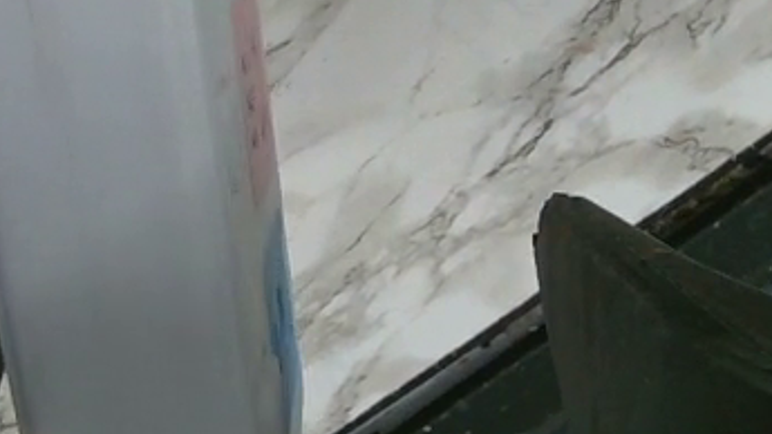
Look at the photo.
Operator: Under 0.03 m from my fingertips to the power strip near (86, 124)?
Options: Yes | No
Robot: No
